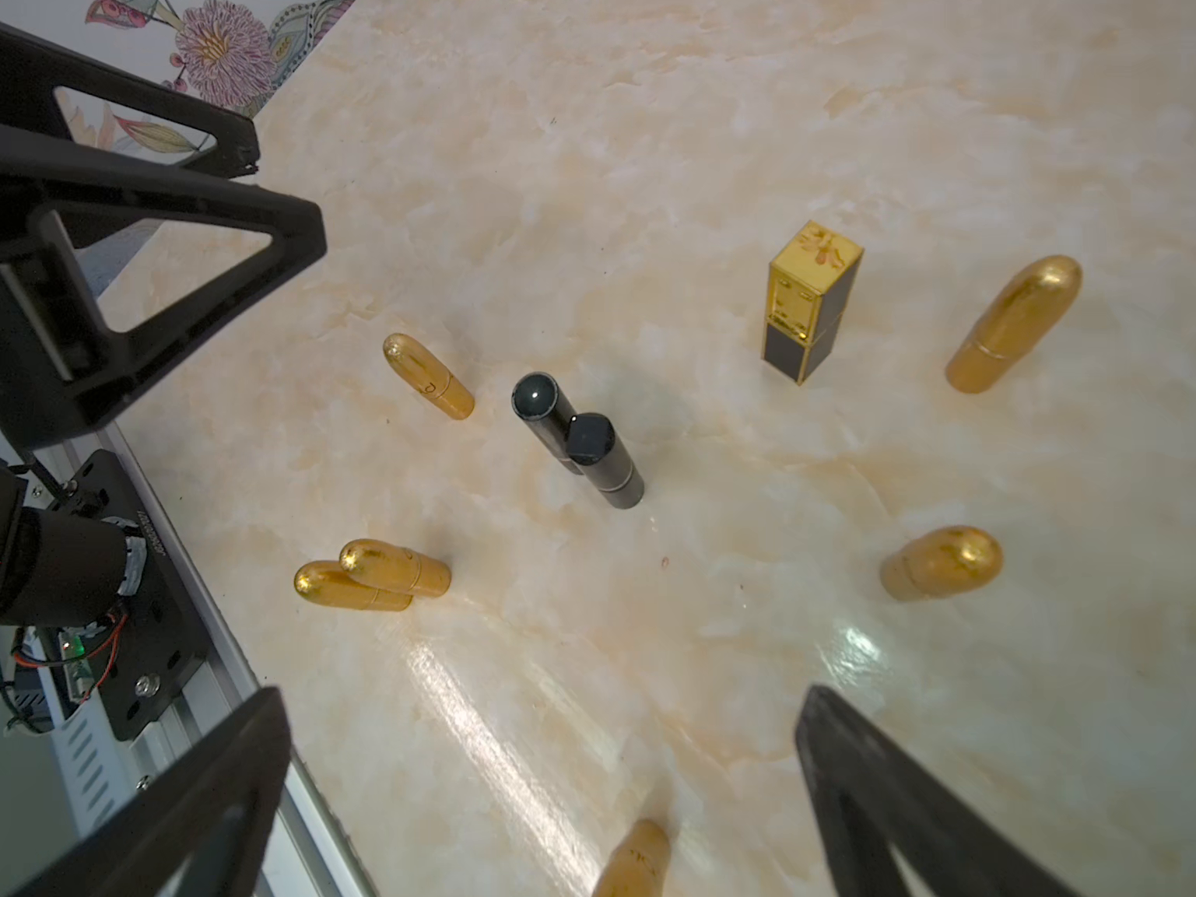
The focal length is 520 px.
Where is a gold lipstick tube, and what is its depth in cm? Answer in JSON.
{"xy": [1038, 295], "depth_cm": 17.1}
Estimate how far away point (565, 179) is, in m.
0.343
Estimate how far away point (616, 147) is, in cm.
33.6
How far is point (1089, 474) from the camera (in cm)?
20.2
